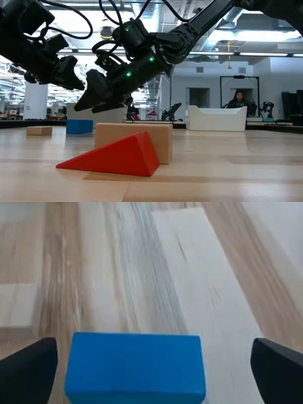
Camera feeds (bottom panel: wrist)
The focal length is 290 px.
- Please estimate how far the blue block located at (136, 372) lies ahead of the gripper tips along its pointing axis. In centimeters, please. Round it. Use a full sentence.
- Projected onto the approach axis, the distance from the fingertips to the blue block located at (136, 372) comes to 1 centimeter.
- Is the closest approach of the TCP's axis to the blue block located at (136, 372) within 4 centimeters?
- yes
